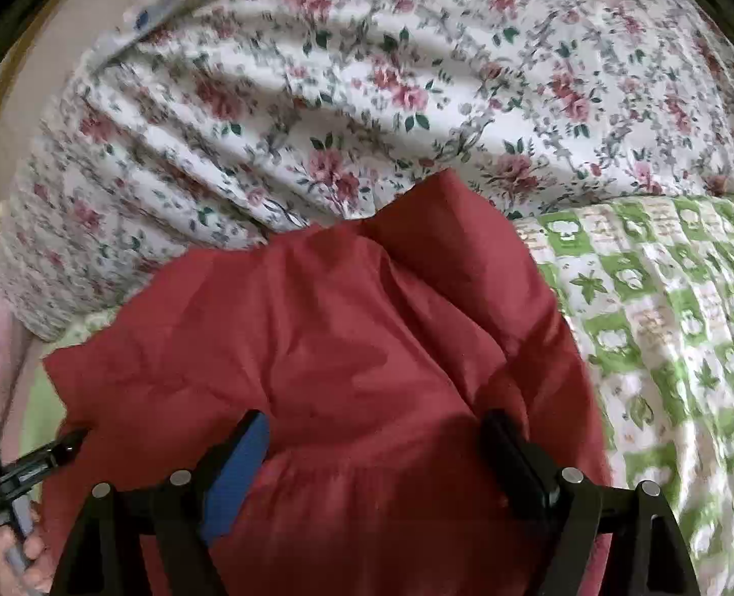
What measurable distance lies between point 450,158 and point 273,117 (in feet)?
0.46

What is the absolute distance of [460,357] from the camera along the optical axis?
119 millimetres

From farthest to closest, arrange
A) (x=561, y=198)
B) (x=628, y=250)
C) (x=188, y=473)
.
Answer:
(x=561, y=198)
(x=628, y=250)
(x=188, y=473)

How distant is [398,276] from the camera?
5.39 inches

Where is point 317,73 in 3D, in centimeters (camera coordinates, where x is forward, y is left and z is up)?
(18.2, 3.6, 16.4)

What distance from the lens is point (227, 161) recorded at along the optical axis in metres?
0.22

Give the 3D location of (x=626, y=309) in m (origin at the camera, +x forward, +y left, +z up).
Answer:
(0.162, -0.180, -0.003)

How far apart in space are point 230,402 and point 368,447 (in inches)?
2.52

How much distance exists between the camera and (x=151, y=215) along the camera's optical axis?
242mm

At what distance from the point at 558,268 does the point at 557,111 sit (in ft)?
0.45

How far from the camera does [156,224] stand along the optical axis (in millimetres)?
250

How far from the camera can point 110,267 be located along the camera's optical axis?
10.74 inches

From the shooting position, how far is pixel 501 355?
4.69 inches

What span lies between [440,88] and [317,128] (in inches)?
3.84

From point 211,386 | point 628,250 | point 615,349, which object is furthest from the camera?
point 628,250

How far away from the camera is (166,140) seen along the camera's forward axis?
201 mm

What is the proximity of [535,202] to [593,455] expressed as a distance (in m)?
0.21

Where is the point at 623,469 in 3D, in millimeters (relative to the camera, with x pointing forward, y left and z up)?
(109, -144, -91)

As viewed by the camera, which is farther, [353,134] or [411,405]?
[353,134]

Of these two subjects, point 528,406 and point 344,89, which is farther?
point 344,89

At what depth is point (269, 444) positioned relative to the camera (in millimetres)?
109

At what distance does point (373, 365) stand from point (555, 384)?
0.07 m

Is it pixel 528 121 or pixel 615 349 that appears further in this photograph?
pixel 528 121
